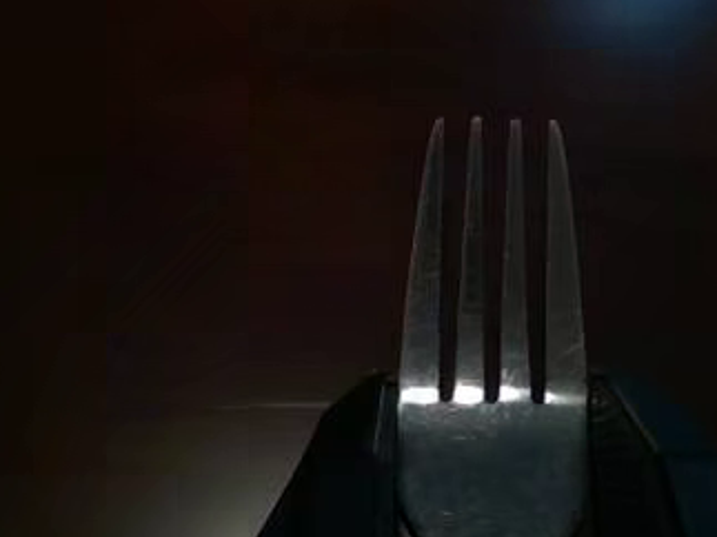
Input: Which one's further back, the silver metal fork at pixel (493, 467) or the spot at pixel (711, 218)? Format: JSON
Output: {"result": "spot at pixel (711, 218)"}
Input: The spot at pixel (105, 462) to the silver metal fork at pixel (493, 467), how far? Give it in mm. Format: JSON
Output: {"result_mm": 45}
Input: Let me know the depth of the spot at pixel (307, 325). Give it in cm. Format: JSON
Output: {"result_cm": 11.5}
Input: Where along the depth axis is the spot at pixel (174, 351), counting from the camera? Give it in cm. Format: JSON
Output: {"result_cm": 11.2}
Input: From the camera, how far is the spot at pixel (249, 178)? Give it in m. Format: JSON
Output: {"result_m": 0.122}
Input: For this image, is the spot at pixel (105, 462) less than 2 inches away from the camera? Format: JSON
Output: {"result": false}
